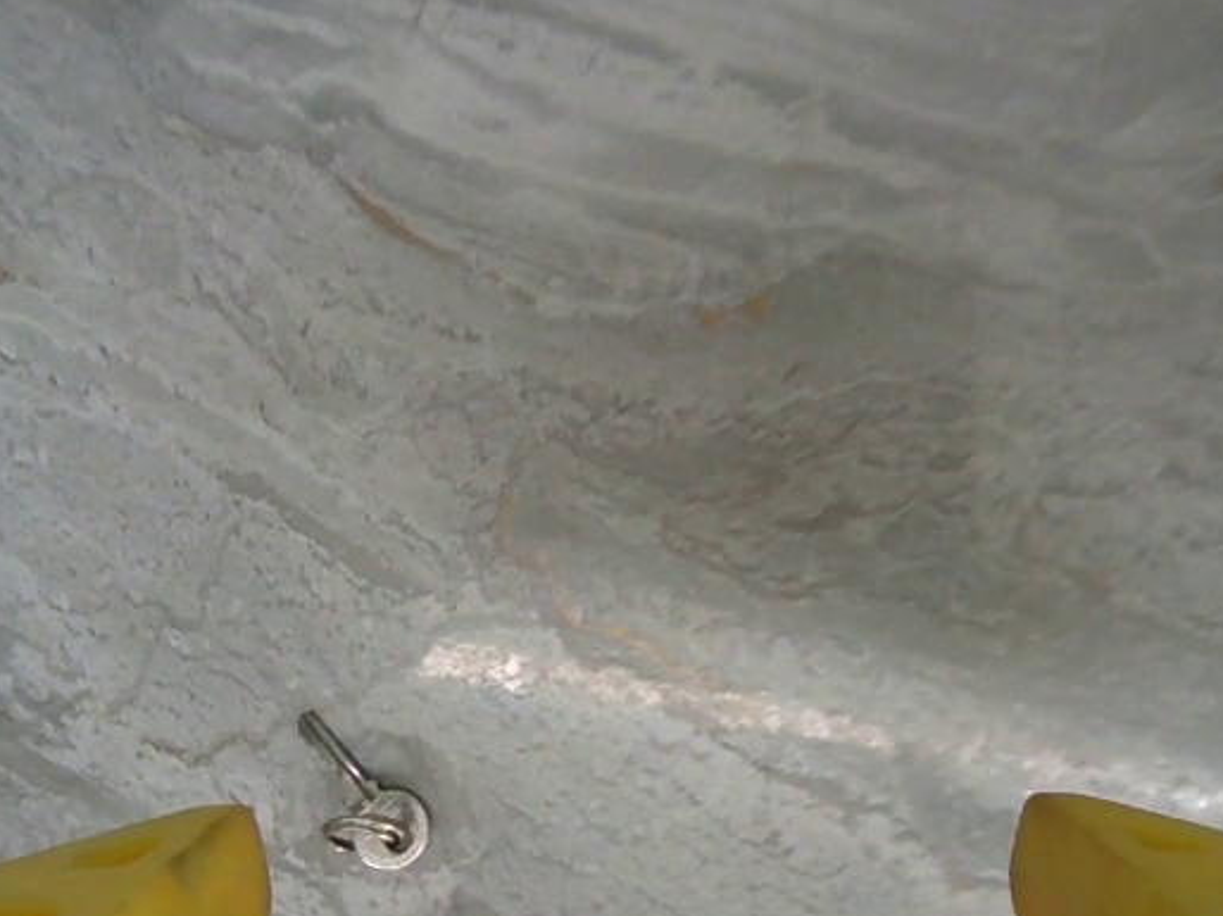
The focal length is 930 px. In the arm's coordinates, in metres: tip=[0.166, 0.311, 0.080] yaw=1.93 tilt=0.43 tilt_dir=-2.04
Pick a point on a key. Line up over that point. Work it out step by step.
Key: pixel (367, 800)
Where the gripper would land: (753, 661)
Gap right in the picture ≈ -0.074 m
Gap up in the picture ≈ -0.033 m
Picture right, in the arm's axes = (cos(yaw), sin(yaw)) = (cos(1.93), sin(1.93)) = (-0.352, 0.936)
Picture up, in the arm's axes = (-sin(yaw), cos(yaw)) = (-0.936, -0.352)
Move = gap right × picture right + gap up × picture up = -0.074 × (-0.352, 0.936) + (-0.033) × (-0.936, -0.352) = (0.057, -0.058) m
Target = tip + move = (0.166, 0.311) + (0.057, -0.058) = (0.223, 0.253) m
Length of the move = √(0.057² + (-0.058)²) = 0.081 m
Lined up before moving (within 0.02 m)? 0.081 ≥ 0.02, so no
